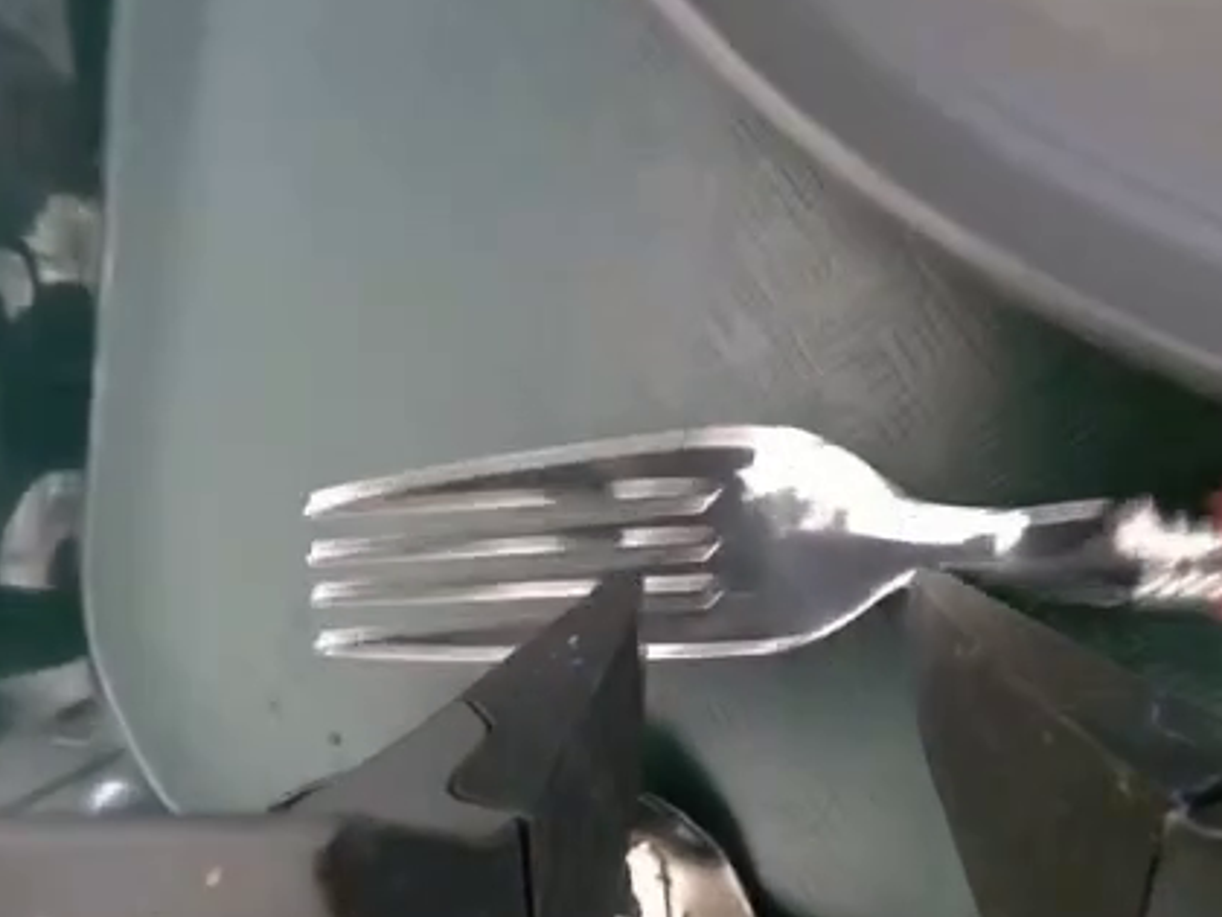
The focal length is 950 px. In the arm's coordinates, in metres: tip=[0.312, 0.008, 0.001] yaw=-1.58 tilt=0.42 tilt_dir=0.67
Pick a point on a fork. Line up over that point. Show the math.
Fork: pixel (772, 534)
Spot straight below the gripper: (788, 620)
Offset right in the picture ≈ -0.002 m
Offset up in the picture ≈ 0.010 m
Picture right, in the arm's axes = (cos(yaw), sin(yaw)) = (cos(-1.58), sin(-1.58)) = (-0.009, -1.000)
Picture up, in the arm's axes = (-sin(yaw), cos(yaw)) = (1.000, -0.009)
Move = offset right · picture right + offset up · picture up = -0.002 · (-0.009, -1.000) + 0.010 · (1.000, -0.009) = (0.010, 0.002) m
Goal = tip + move = (0.312, 0.008) + (0.010, 0.002) = (0.322, 0.010) m
Distance to move = √(0.010² + 0.002²) = 0.010 m
Lined up already (within 0.02 m)? 0.010 < 0.02, so yes
